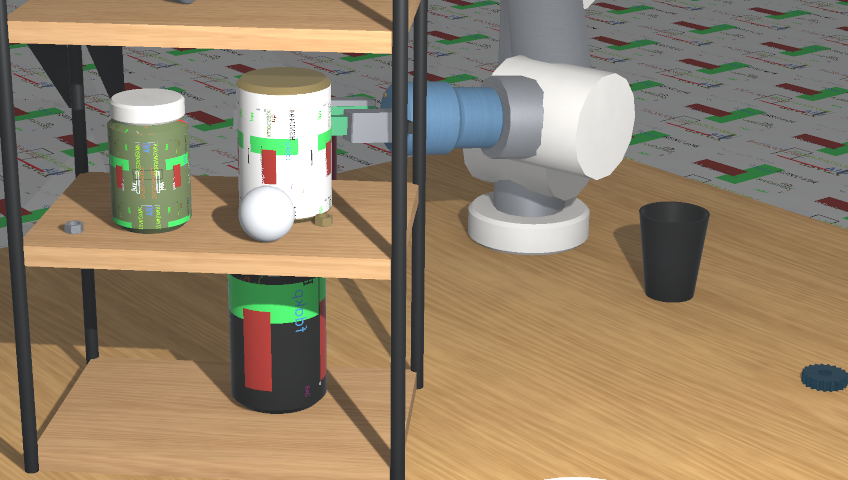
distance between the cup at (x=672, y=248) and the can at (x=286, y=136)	1.7 ft
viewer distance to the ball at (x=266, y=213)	4.2 ft
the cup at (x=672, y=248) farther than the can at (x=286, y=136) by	1.2 ft
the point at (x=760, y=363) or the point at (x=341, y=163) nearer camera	the point at (x=760, y=363)
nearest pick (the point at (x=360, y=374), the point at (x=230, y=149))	the point at (x=360, y=374)
